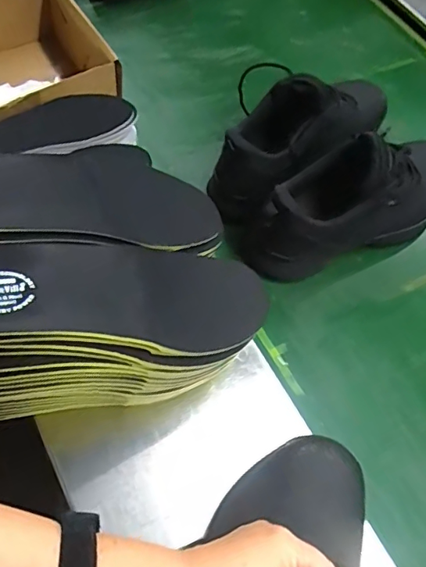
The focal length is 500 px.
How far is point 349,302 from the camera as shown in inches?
24.11

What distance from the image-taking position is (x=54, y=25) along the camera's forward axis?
680mm

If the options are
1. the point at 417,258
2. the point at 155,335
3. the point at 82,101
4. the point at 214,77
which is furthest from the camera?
the point at 214,77

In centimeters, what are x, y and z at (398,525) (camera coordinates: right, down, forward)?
(17.1, 22.7, 49.0)

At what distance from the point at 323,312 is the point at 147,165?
267mm

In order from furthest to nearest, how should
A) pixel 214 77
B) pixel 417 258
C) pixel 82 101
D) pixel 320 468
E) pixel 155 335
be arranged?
1. pixel 214 77
2. pixel 417 258
3. pixel 82 101
4. pixel 320 468
5. pixel 155 335

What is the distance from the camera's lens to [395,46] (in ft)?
2.738

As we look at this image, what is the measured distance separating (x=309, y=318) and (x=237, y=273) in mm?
156

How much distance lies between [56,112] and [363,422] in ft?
1.586

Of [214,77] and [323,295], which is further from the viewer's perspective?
[214,77]

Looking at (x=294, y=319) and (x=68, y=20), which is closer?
(x=294, y=319)

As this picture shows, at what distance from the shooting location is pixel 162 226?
45.4cm

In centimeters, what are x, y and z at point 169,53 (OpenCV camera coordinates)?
(-7.3, -37.3, 79.6)

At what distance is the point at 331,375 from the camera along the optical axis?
1.849 feet

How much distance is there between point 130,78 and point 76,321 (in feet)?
1.750

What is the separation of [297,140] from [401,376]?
28.8 cm

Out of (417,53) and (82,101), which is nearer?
(82,101)

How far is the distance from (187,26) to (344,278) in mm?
500

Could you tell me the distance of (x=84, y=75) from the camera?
563mm

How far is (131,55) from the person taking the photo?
78.2cm

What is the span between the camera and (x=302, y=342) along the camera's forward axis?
0.580 m

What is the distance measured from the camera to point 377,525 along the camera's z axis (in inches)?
19.12

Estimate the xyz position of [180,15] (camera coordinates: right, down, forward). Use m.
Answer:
(-0.056, -0.449, 0.823)
